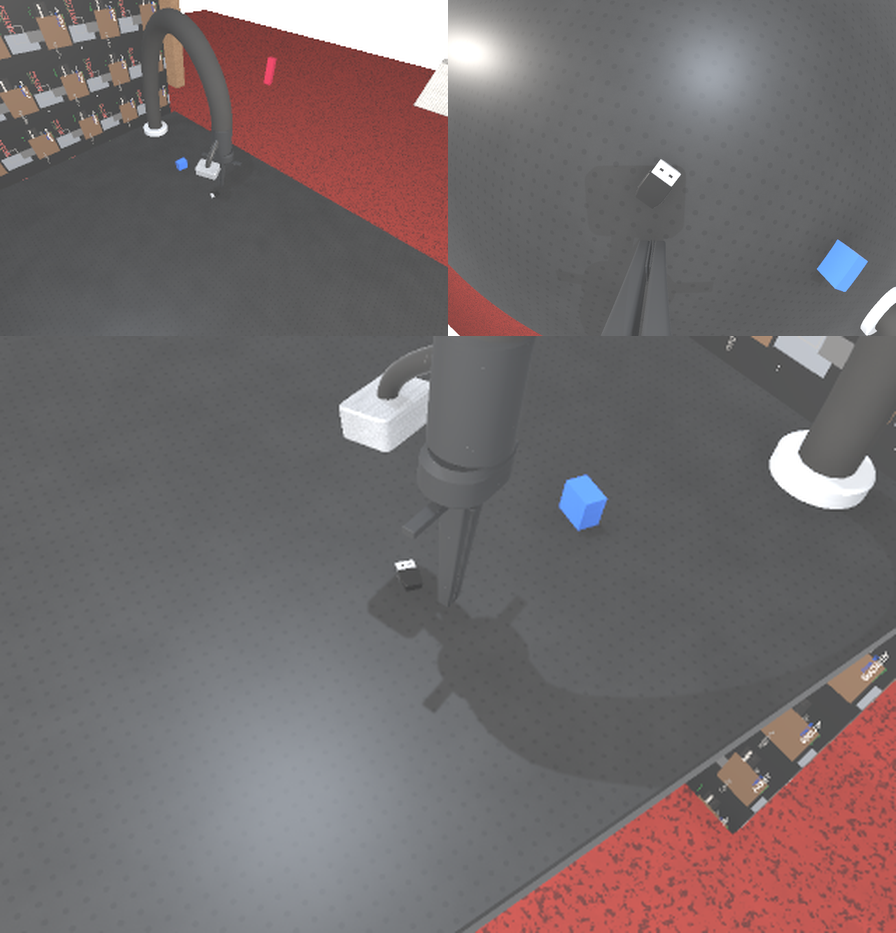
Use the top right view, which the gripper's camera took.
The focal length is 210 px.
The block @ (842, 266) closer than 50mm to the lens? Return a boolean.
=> false
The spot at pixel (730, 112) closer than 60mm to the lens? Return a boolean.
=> false
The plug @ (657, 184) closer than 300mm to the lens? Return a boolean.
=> true
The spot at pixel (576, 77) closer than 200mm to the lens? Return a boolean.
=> true
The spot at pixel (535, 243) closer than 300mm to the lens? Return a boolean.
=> true
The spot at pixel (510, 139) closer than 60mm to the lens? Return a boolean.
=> false
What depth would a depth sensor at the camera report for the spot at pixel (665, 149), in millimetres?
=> about 119mm
